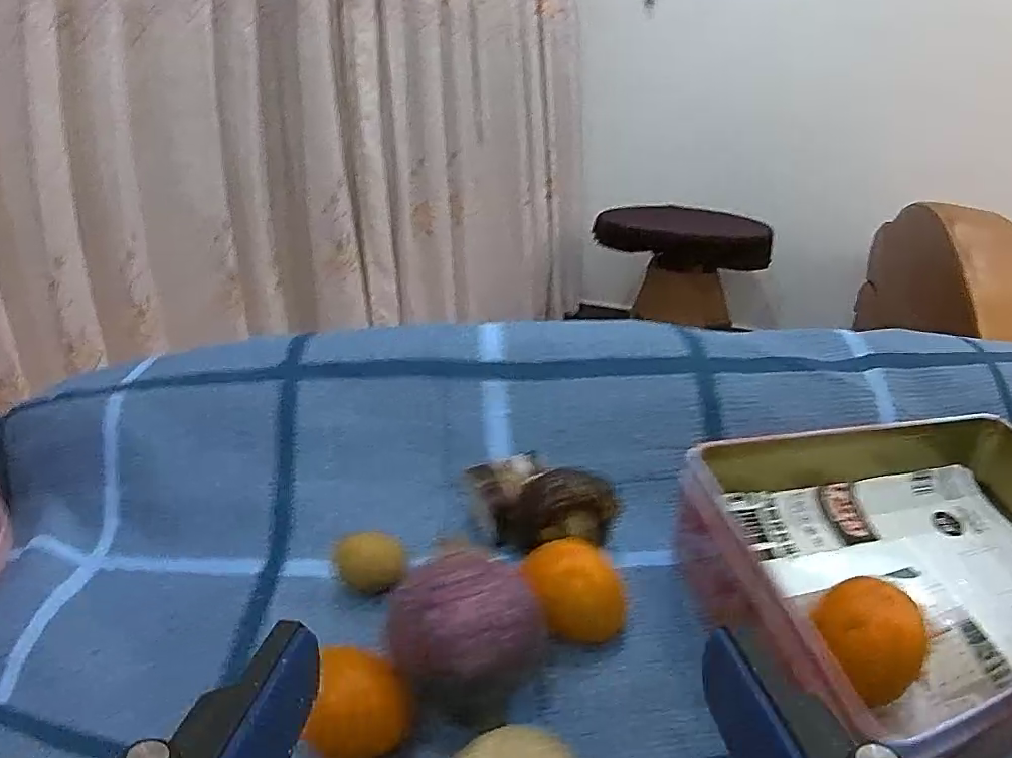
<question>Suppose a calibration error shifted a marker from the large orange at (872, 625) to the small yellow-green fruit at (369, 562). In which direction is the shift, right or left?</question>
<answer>left</answer>
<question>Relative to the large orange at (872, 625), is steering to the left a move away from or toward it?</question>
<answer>away from</answer>
